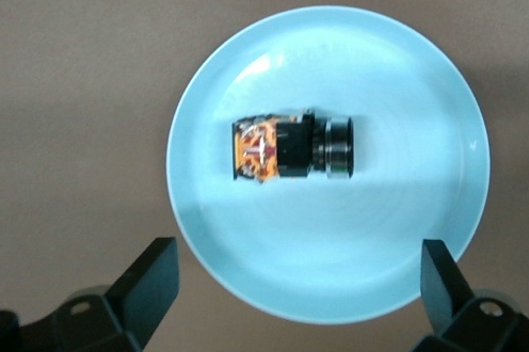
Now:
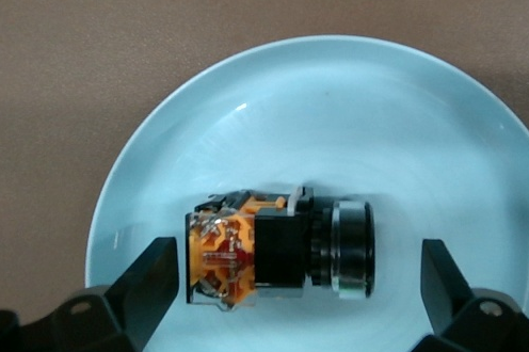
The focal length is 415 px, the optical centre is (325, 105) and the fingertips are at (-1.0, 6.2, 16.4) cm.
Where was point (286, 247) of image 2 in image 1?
[296, 143]
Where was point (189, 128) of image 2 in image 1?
[230, 71]
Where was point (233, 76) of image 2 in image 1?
[258, 35]
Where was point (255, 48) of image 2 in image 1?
[273, 15]
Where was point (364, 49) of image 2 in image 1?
[349, 16]
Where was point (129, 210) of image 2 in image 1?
[192, 126]
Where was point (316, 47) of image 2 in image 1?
[314, 14]
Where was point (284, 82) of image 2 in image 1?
[293, 39]
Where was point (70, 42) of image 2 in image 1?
[148, 14]
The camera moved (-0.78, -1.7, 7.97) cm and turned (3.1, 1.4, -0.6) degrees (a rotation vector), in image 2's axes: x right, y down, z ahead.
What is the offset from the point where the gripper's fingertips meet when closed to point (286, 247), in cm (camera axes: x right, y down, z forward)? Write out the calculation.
Match in image 1: (296, 143)
Lens distortion: small
Without the rotation = (296, 143) rotated by (-3.1, -1.4, 0.6) degrees = (285, 166)
Disparity in y = 166 - 247 = -81 px
Pixels from centre = 166 - 105 = 61 px
Depth = (focal length * move down - pixels from centre * move ahead) / disparity = (415 * (-1.7) - 61 * 7.97) / (-81) = (-705.5 - 486.17) / (-81) = -1191.67 / (-81) = 14.7 cm
Right of the camera = (x - centre x) * depth / focal length = (286 - 325) * 14.7 / 415 = -1.4 cm
Down from the camera = (y - centre y) * depth / focal length = (247 - 105) * 14.7 / 415 = 5.0 cm
Offset = (right, down, depth) - fingertips = (-1.4, 5.0, 14.7) - (-1.0, 6.2, 16.4) = (-0.4, -1.2, -1.7) cm
Between the fingers? maybe
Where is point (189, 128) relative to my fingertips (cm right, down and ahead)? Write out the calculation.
Match in image 1: (230, 71)
Lens distortion: small
Without the rotation = (230, 71) rotated by (-3.1, -1.4, 0.6) degrees = (220, 92)
Disparity in y = 92 - 128 = -36 px
Pixels from centre = 92 - 105 = -13 px
Depth = (focal length * move down - pixels from centre * move ahead) / disparity = (415 * (-1.7) - (-13) * 7.97) / (-36) = (-705.5 - (-103.61)) / (-36) = -601.89 / (-36) = 16.7 cm
Right of the camera = (x - centre x) * depth / focal length = (189 - 325) * 16.7 / 415 = -5.5 cm
Down from the camera = (y - centre y) * depth / focal length = (128 - 105) * 16.7 / 415 = 0.9 cm
Offset = (right, down, depth) - fingertips = (-5.5, 0.9, 16.7) - (-1.0, 6.2, 16.4) = (-4.5, -5.3, 0.3) cm
Between the fingers? no
